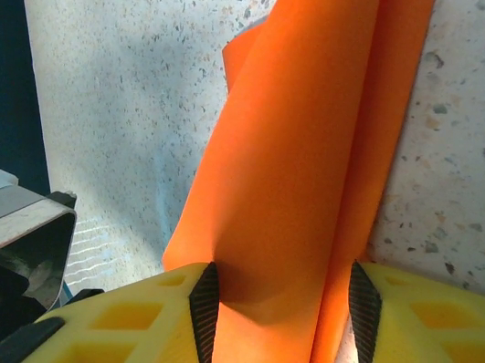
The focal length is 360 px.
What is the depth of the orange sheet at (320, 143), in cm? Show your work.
Physical size ~ 4.3 cm
Edges: (221, 115), (390, 164)
Apparent size = sqrt((390 - 221)**2 + (164 - 115)**2) = 176 px
Depth = focal length * physical size / apparent size = 360 * 4.3 / 176 = 8.8 cm
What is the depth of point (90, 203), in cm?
34.6
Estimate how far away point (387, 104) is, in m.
0.08
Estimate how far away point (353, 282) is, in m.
0.09
